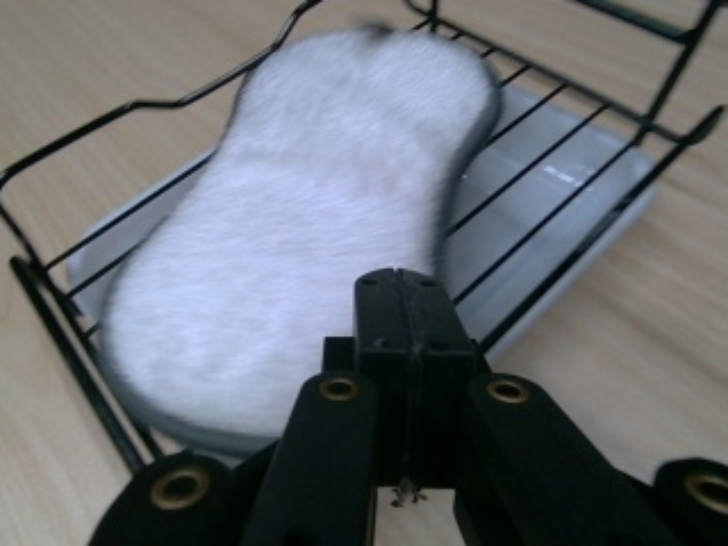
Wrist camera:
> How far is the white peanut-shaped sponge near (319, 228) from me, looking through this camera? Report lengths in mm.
about 138 millimeters
